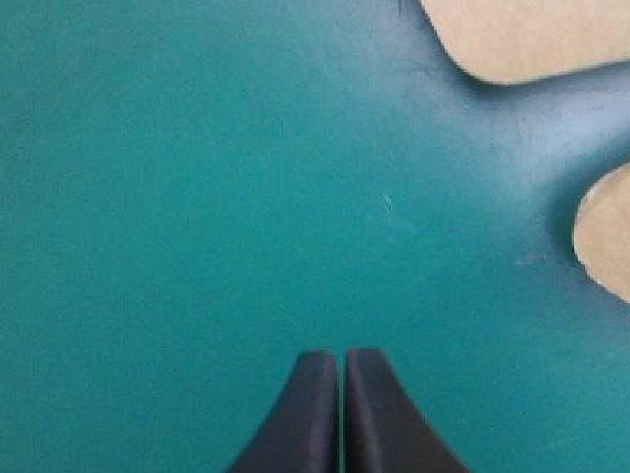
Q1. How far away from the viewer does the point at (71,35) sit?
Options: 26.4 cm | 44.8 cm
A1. 26.4 cm

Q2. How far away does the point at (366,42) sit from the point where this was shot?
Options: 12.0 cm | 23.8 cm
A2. 23.8 cm

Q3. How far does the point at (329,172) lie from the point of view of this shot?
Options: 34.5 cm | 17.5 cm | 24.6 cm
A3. 24.6 cm

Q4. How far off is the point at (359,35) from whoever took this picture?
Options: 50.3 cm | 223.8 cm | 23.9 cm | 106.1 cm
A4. 23.9 cm

